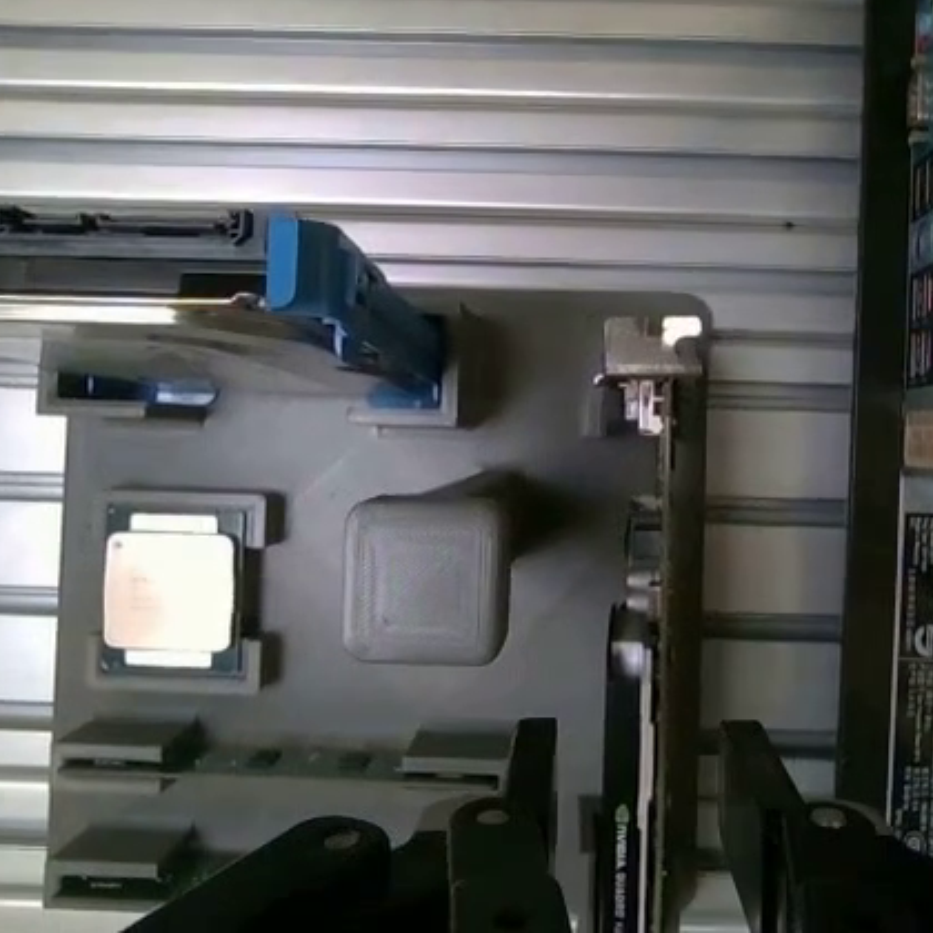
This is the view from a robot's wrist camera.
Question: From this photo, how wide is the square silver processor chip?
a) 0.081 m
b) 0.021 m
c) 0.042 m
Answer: c

